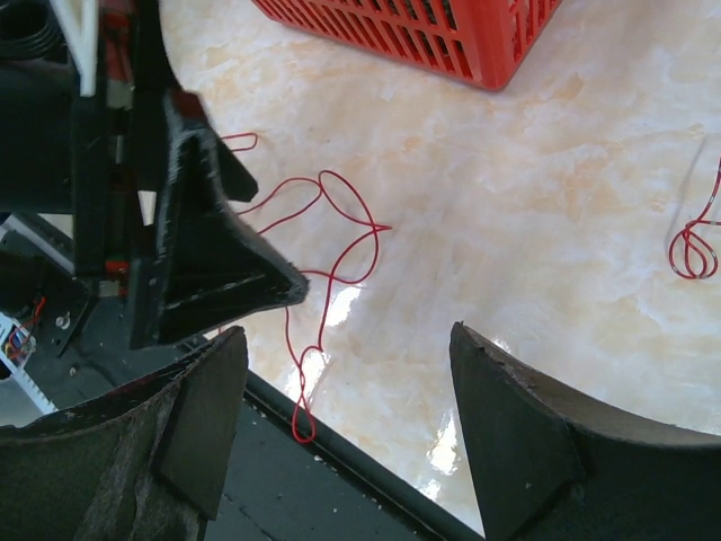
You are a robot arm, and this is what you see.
lateral correction for the basket at <474, 42>: 7 cm right.
the basket at <474, 42> forward offset from the gripper tips along the gripper's axis: 19 cm.
